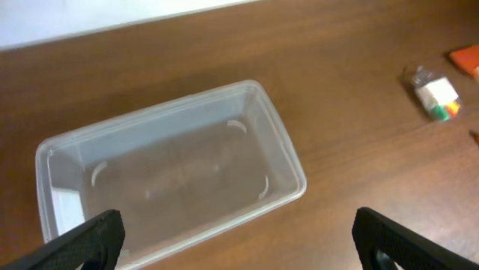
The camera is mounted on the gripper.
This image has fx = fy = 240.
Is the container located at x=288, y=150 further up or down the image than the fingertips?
up
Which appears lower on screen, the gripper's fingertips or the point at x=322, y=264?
the point at x=322, y=264
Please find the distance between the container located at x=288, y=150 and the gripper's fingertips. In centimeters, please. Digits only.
26.2
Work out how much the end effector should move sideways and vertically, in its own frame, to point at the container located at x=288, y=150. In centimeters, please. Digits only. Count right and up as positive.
[6.9, -10.0]
